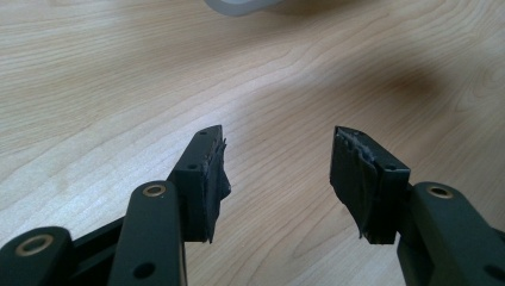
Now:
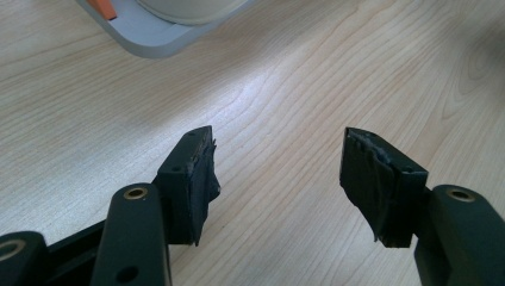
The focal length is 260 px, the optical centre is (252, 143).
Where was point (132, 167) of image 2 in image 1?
[203, 82]
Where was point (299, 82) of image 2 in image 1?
[335, 56]
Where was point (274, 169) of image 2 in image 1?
[308, 111]
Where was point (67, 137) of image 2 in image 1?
[160, 52]
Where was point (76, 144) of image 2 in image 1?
[166, 58]
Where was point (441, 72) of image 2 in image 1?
[457, 76]
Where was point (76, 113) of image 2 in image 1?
[168, 38]
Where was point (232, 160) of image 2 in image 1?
[277, 96]
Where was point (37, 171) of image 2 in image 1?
[138, 68]
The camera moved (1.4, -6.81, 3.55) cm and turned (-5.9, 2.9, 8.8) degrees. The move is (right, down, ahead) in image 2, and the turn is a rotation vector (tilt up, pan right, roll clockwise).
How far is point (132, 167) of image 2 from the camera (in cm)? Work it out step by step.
Same point in image 1: (203, 82)
Lens distortion: small
Without the rotation = (203, 82) rotated by (5.9, -2.9, -8.8) degrees = (176, 62)
Parallax in y = 62 - 167 = -105 px
Pixels from centre = 62 - 143 = -81 px
Depth = (focal length * move down - pixels from centre * move ahead) / parallax = (260 * (-6.81) - (-81) * 3.55) / (-105) = (-1770.6 - (-287.55)) / (-105) = -1483.05 / (-105) = 14.1 cm
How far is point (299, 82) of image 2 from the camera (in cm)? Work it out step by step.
Same point in image 1: (335, 56)
Lens distortion: small
Without the rotation = (335, 56) rotated by (5.9, -2.9, -8.8) degrees = (307, 15)
Parallax in y = 15 - 82 = -67 px
Pixels from centre = 15 - 143 = -128 px
Depth = (focal length * move down - pixels from centre * move ahead) / parallax = (260 * (-6.81) - (-128) * 3.55) / (-67) = (-1770.6 - (-454.4)) / (-67) = -1316.2 / (-67) = 19.6 cm
